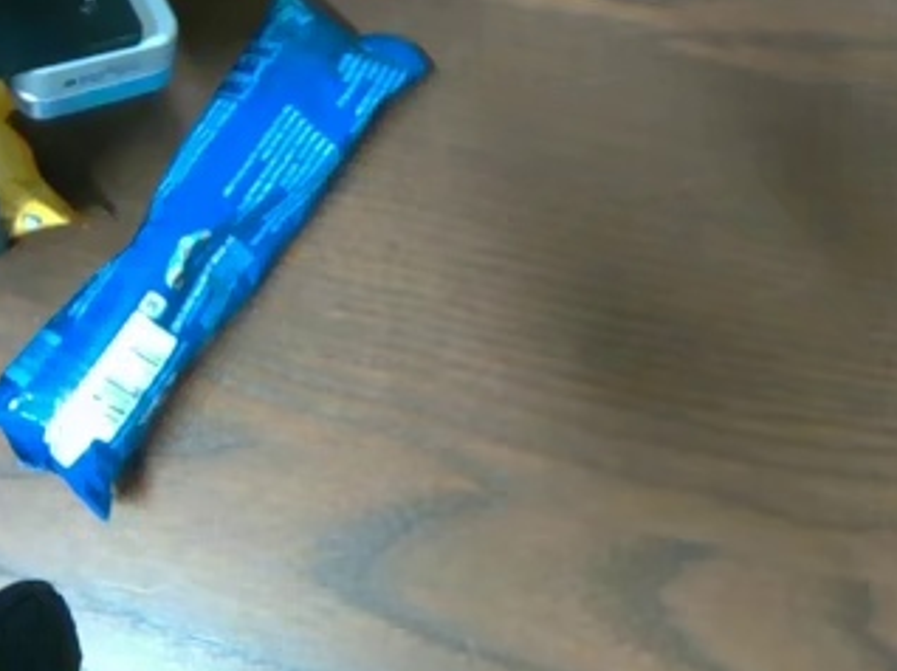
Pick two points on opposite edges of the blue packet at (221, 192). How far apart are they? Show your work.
Real size ≈ 16.8 cm
Opposite edges: (25, 464), (343, 25)
Size in the image = sqrt((343 - 25)^2 + (464 - 25)^2) = 542 px
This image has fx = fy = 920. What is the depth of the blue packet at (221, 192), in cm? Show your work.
Distance from the camera = focal length * real size / size in the image = 920 * 16.8 / 542 = 28.5 cm
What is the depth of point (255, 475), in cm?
30.2
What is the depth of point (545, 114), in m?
0.340
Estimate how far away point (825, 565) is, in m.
0.312
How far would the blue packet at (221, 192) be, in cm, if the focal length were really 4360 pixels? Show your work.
Distance from the camera = focal length * real size / size in the image = 4360 * 16.8 / 542 = 135.1 cm
